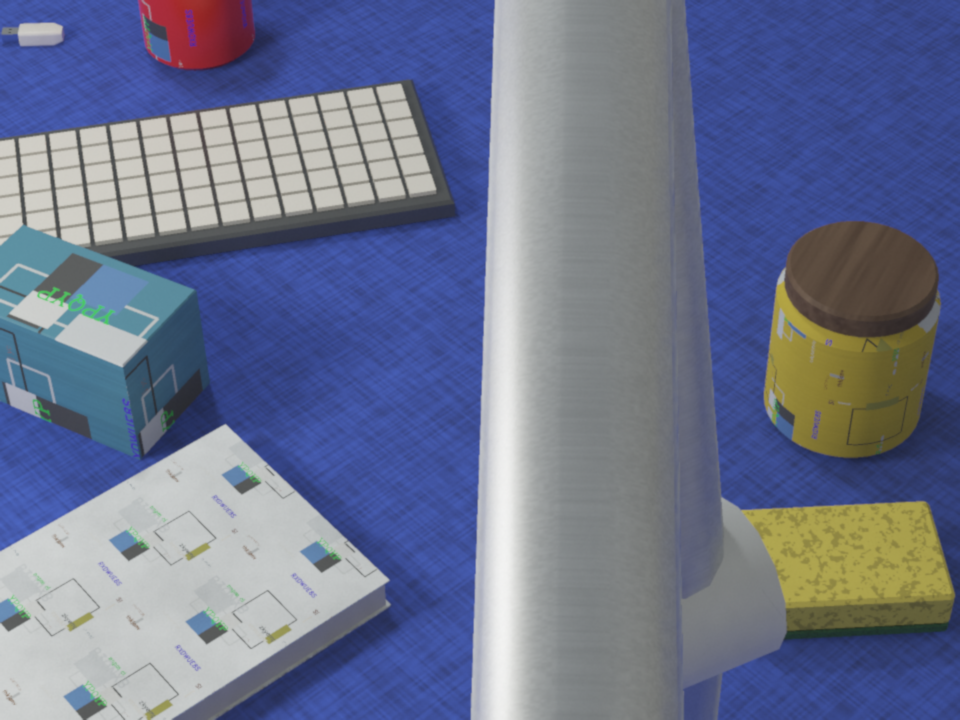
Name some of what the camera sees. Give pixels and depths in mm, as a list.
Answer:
- jar [852, 339]: 1035 mm
- box [96, 342]: 1065 mm

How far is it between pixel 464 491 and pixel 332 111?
0.326 metres

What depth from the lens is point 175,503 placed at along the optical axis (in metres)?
1.052

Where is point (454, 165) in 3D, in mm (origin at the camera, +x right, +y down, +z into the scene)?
(-16, -122, 1282)

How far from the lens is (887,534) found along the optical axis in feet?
3.348

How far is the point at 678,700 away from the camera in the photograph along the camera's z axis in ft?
1.568

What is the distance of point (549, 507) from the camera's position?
19.07 inches

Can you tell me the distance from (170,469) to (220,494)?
3.3 centimetres

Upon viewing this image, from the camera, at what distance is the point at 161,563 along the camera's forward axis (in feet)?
3.356

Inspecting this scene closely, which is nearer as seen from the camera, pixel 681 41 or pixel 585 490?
pixel 585 490

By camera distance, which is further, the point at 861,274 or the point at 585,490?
the point at 861,274

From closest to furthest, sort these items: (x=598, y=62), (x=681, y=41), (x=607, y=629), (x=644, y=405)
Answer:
(x=607, y=629) → (x=644, y=405) → (x=598, y=62) → (x=681, y=41)

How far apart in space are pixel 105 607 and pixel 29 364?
16.2 cm

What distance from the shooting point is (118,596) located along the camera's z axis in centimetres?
100.8

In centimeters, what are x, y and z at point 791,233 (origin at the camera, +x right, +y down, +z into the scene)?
(18.8, -7.6, 123.0)

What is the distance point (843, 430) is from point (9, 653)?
0.440 m

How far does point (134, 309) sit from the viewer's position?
3.553 ft

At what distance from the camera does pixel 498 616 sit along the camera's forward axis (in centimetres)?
48.0
